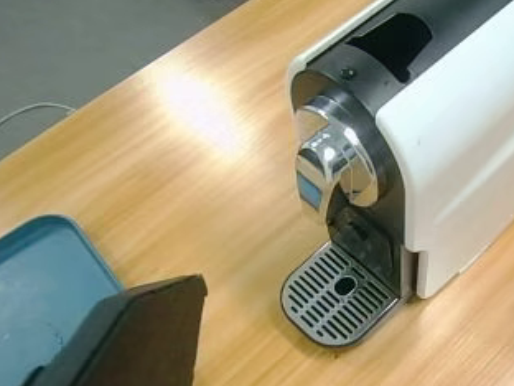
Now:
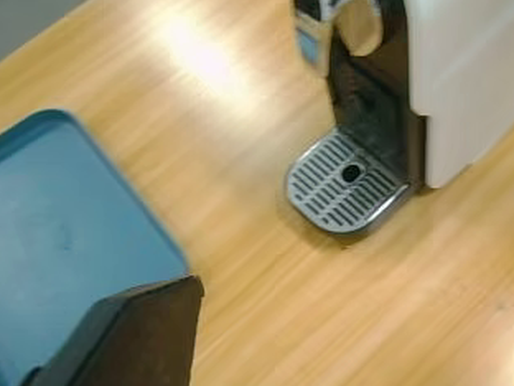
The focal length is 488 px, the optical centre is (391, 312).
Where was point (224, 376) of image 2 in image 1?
out of view
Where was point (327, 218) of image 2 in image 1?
[321, 331]
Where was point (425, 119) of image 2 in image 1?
[419, 253]
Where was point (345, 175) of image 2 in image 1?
[339, 288]
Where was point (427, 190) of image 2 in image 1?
[417, 300]
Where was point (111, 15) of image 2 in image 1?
[112, 118]
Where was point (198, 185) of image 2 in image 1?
hidden
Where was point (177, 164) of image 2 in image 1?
[174, 269]
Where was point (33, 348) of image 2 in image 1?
out of view
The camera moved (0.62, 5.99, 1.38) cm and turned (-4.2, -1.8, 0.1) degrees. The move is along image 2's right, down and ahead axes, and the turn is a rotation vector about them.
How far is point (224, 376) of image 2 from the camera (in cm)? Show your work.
Same point in image 1: out of view, so can't triangulate
Depth by eye: about 36.8 cm
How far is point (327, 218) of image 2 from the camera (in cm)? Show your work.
Same point in image 1: (321, 331)
Lens distortion: small
With the camera's turn undone = (321, 331) rotated by (4.2, 1.8, -0.1) degrees = (337, 295)
Shift in y = 295 - 218 = 77 px
Pixels from centre = 295 - 312 = -17 px
Depth = (focal length * move down - pixels from centre * move ahead) / shift = (488 * 5.99 - (-17) * 1.38) / 77 = (2923.12 - (-23.46)) / 77 = 2946.58 / 77 = 38.3 cm
